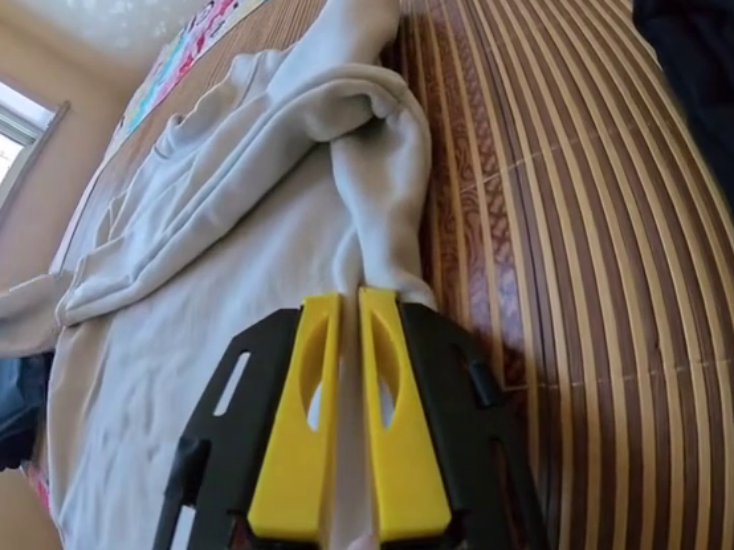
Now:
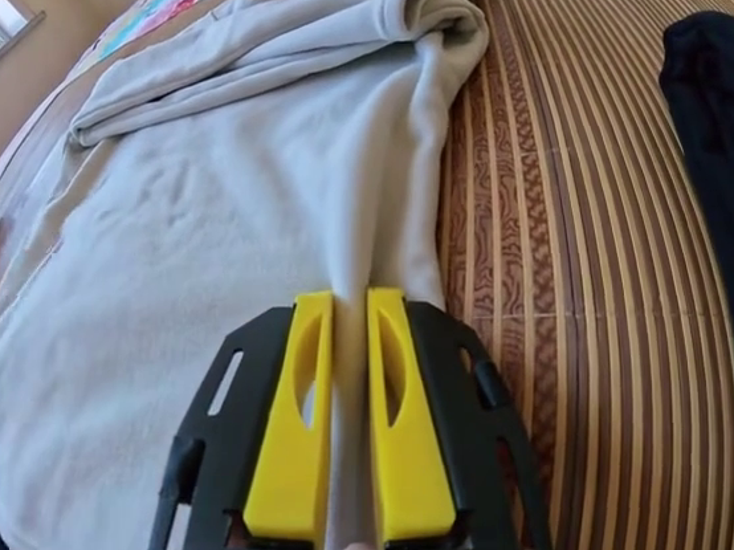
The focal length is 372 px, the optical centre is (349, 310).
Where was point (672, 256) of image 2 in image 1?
[681, 276]
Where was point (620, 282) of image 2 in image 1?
[606, 331]
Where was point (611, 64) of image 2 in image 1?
[580, 17]
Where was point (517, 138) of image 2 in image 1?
[473, 154]
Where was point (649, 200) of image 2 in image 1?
[646, 197]
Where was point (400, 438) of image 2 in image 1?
moved
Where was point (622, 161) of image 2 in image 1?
[604, 148]
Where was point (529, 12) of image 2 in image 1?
out of view
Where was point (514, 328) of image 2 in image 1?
hidden
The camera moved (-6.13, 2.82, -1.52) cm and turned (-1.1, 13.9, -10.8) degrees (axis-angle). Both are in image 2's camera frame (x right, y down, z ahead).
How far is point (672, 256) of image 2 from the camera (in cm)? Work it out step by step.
Match in image 1: (681, 276)
Lens distortion: too large to triangulate
Estimated depth ~ 12.5 cm
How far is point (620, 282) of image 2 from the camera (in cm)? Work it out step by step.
Match in image 1: (606, 331)
Lens distortion: too large to triangulate
Estimated depth ~ 13.0 cm
